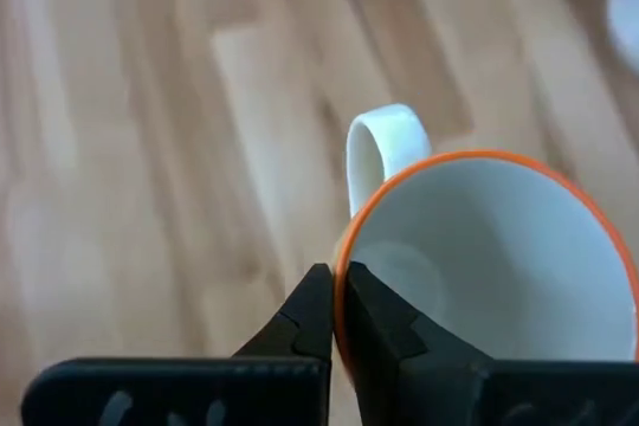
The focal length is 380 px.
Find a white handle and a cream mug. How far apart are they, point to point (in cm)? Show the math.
White handle: pixel (387, 140), depth ≈ 12.4 cm
Cream mug: pixel (478, 234), depth ≈ 12.8 cm
Difference across the image ≈ 4.4 cm
Depth difference = 12.8 - 12.4 = 0.4 cm
Distance = √(difference across the image² + depth difference²) = √(4.4² + 0.4²) = 4.4 cm
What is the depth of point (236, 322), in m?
0.199
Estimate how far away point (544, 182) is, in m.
0.109
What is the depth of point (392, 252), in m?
0.137
